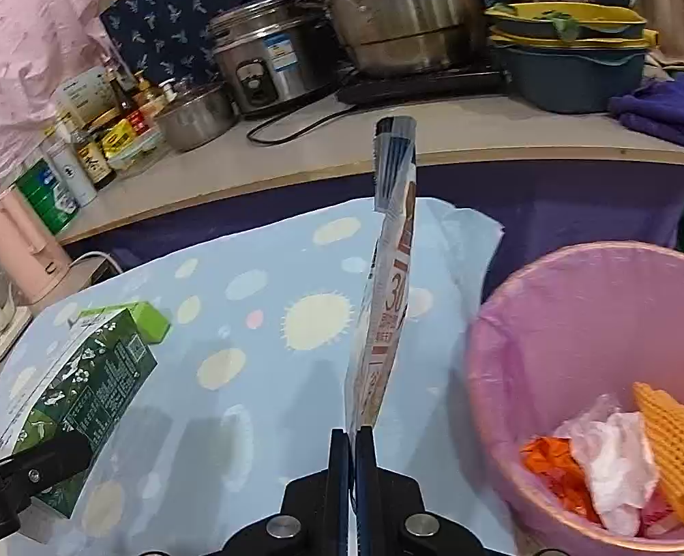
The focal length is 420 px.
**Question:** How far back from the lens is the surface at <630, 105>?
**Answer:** Roughly 40.7 cm.

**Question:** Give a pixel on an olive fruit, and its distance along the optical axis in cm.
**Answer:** I don't see an olive fruit.

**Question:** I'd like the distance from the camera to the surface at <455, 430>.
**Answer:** Somewhere near 25.2 cm.

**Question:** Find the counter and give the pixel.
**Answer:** <337, 153>

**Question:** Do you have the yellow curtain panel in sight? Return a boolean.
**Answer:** False

